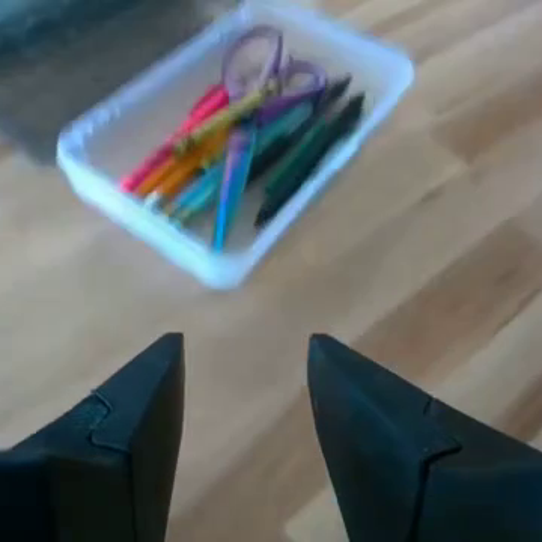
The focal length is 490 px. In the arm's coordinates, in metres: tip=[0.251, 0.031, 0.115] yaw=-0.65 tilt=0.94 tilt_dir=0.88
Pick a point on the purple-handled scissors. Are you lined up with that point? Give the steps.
Purple-handled scissors: at (259, 63)
Going straight down, the gripper lands at: (215, 477)
Error right in the image: about 0.035 m
Error up in the image: about 0.294 m
Image right, in the arm's axes = (cos(yaw), sin(yaw)) = (cos(-0.65), sin(-0.65)) = (0.796, -0.605)
Image up, in the arm's axes = (-sin(yaw), cos(yaw)) = (0.605, 0.796)
Move = error right * image right + error up * image up = 0.035 * (0.796, -0.605) + 0.294 * (0.605, 0.796) = (0.206, 0.213) m
Goal = tip + move = (0.251, 0.031) + (0.206, 0.213) = (0.457, 0.244) m
Distance to move = sqrt(0.206^2 + 0.213^2) = 0.296 m
Lined up (within 0.02 m)? 0.296 >= 0.02, so no
